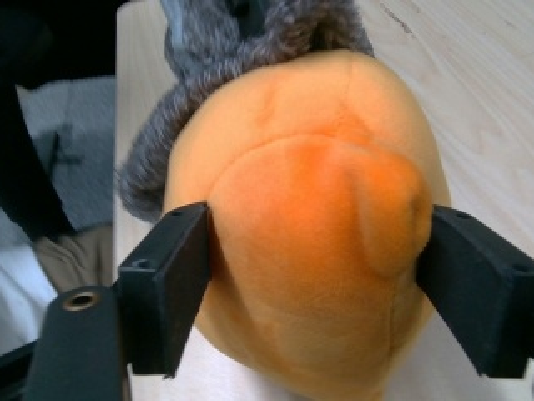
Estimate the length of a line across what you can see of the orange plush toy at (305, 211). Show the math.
Actual span ≈ 9.1 cm
Edges: (231, 81), (393, 367)
Span in the image = √((393 − 231)² + (367 − 81)²) = 329 px
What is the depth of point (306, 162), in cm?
8.2
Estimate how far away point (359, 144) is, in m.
0.084
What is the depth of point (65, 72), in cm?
125.1
